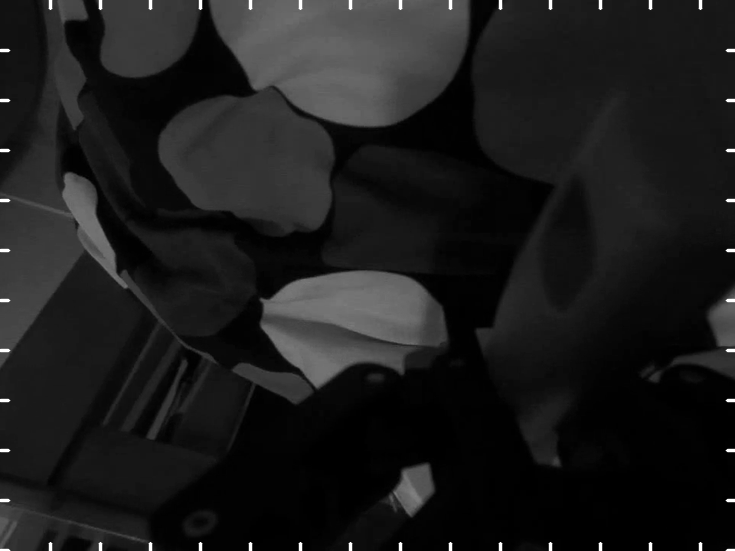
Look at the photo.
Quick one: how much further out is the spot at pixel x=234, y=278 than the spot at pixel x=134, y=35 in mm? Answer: ~82 mm
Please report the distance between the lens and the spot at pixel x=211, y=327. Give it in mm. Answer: ~350 mm
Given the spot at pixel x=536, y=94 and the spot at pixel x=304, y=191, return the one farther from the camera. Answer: The spot at pixel x=304, y=191
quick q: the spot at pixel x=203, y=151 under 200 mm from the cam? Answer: No
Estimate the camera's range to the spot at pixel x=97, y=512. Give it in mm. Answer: ~379 mm
